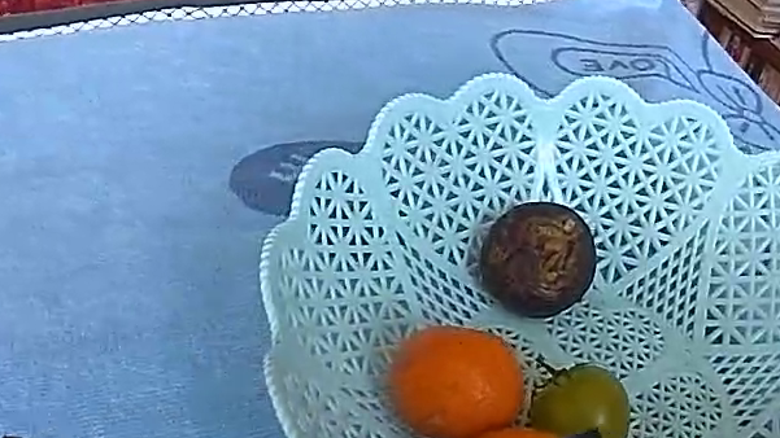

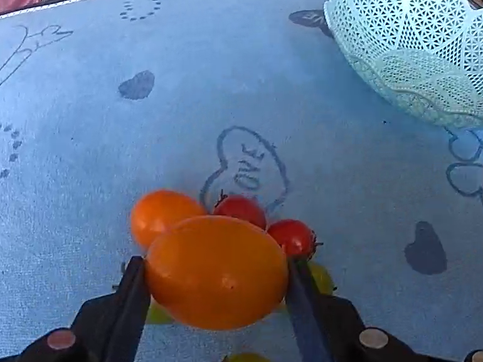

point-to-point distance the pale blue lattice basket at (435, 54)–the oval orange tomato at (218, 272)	0.361 m.
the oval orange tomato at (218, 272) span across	0.041 m.
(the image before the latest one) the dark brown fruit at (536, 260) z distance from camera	0.260 m.
